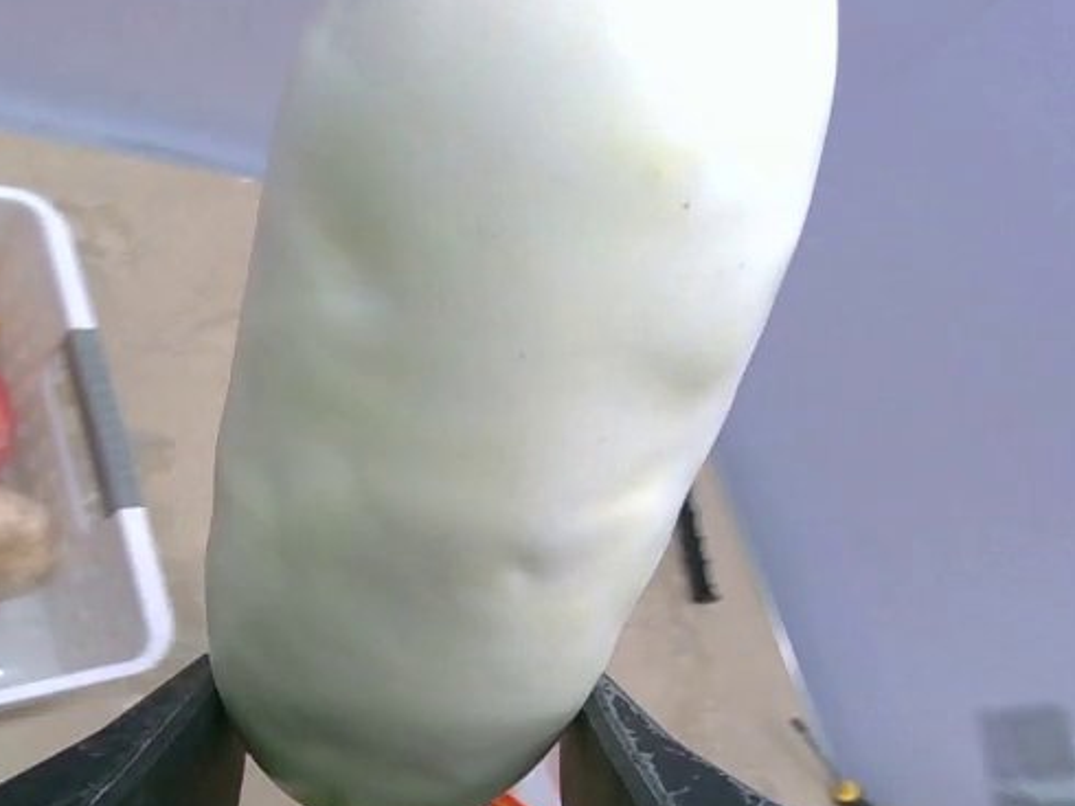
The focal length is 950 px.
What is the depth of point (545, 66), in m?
0.075
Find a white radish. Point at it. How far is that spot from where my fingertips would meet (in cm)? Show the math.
Where the fingertips would meet: at (404, 677), depth ≈ 14.8 cm
White radish: at (538, 181), depth ≈ 7.8 cm
Forward = object depth - fingertip depth = 7.8 - 14.8 = -7.0 cm
Right of the fingertips ≈ 1.5 cm
Down from the fingertips ≈ -5.2 cm
Straight-line distance = √(forward² + right² + down²) = √((-7.0)² + 1.5² + (-5.2)²) = 8.8 cm
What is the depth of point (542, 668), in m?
0.109
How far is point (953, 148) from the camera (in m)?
0.738
